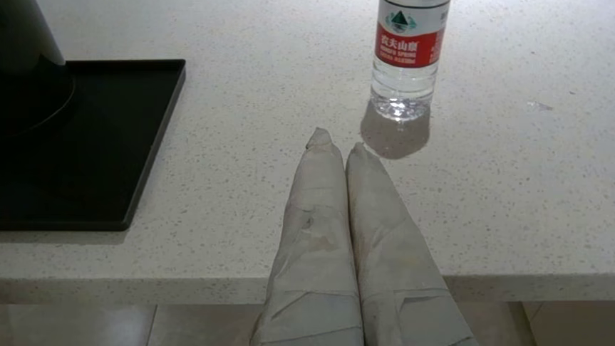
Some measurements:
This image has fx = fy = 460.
Depth to the bottle, please. [millimeters]
If something is missing from the image, reply 'unknown'. Answer: 403
Point to the tray. If something is missing from the image, reply 'unknown'. Answer: (131, 135)
